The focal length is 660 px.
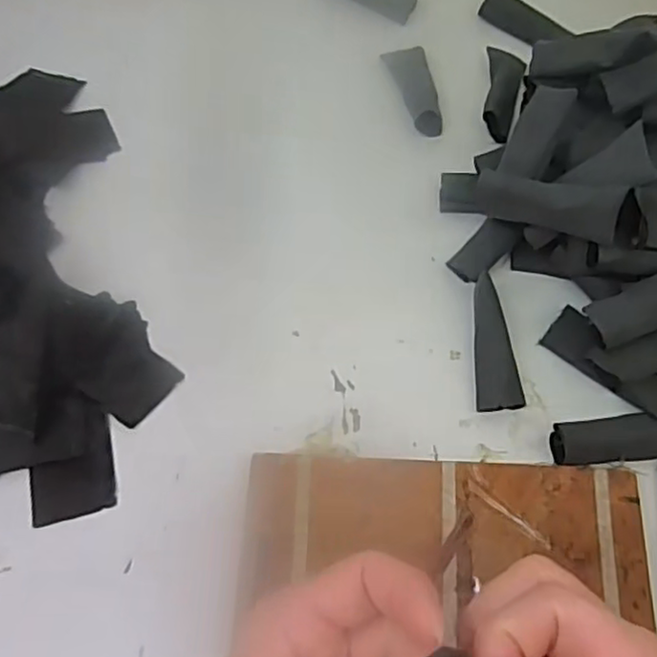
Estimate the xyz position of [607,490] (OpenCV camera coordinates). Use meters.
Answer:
(0.198, 0.115, 0.453)

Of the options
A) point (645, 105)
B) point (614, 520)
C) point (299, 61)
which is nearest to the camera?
point (614, 520)

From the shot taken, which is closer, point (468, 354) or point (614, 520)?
point (614, 520)

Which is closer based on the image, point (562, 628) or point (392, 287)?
point (562, 628)

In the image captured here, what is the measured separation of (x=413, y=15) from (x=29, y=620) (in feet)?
2.052

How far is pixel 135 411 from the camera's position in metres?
0.503

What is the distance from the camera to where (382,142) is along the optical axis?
0.623 meters

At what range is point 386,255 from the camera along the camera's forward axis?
0.565 meters

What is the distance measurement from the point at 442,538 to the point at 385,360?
142 millimetres

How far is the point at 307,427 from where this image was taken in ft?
1.624

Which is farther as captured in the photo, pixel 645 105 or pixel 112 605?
pixel 645 105

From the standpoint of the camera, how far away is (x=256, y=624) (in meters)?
0.214

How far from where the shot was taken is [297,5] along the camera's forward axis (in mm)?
701

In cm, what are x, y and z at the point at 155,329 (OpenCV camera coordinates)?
(-13.5, 0.1, 54.0)

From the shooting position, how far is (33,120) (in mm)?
620

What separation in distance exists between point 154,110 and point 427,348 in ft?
1.143

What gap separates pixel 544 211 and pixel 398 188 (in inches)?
6.44

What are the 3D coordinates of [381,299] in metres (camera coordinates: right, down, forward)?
(0.044, -0.024, 0.542)

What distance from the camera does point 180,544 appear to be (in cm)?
46.4

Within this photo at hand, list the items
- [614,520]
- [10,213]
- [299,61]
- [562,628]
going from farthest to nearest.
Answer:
1. [299,61]
2. [10,213]
3. [614,520]
4. [562,628]

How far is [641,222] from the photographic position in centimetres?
45.2

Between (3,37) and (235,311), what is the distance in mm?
399

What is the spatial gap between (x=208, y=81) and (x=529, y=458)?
1.523ft
